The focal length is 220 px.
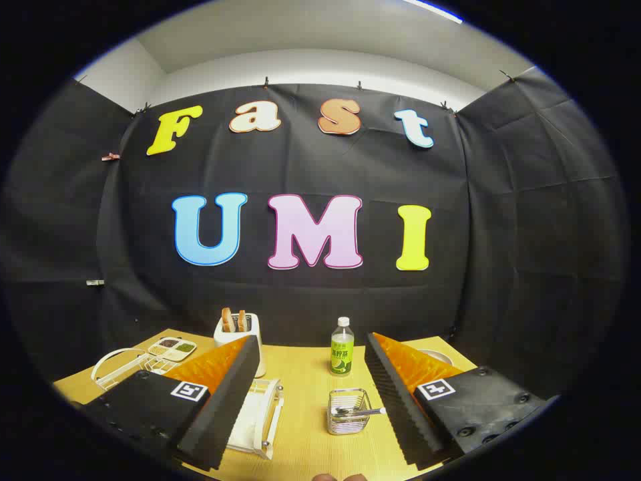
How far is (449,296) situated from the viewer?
0.852 metres

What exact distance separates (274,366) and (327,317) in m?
0.295

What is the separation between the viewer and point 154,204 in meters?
0.719

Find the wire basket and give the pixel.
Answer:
(347, 412)

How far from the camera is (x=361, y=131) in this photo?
2.722ft

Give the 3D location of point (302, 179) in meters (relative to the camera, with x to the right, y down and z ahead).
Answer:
(-0.068, -0.263, 0.790)

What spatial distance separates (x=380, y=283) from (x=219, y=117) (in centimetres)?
108.5

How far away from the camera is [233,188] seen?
0.759 meters

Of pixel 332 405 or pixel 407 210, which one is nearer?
pixel 332 405

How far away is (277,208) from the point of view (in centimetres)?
76.9

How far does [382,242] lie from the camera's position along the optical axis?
2.663 feet

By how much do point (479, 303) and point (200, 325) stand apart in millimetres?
1240

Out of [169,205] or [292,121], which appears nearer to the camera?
[169,205]

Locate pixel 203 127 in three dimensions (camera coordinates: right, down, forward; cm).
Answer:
(-51.9, -59.6, 75.7)

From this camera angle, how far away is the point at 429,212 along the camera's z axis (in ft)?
2.787

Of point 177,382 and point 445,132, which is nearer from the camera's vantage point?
point 177,382

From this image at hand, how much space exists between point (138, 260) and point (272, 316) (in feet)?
2.165

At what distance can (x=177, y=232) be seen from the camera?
723 mm
